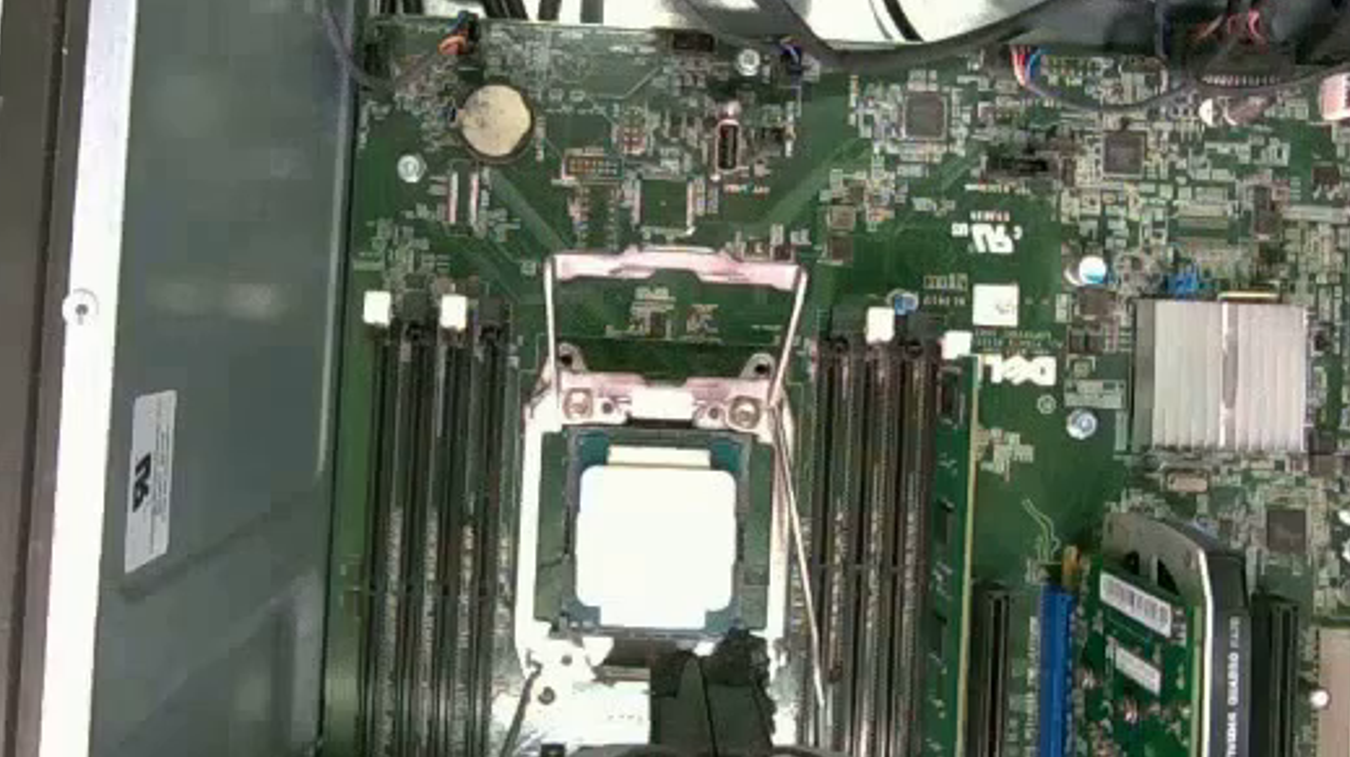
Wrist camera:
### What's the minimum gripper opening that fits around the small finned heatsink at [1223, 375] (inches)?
1.9 in

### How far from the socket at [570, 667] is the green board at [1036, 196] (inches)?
7.4 in

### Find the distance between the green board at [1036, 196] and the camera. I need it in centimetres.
29.8 cm

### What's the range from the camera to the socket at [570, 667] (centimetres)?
28.8 cm

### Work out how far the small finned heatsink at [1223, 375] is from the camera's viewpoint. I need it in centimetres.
28.6 cm

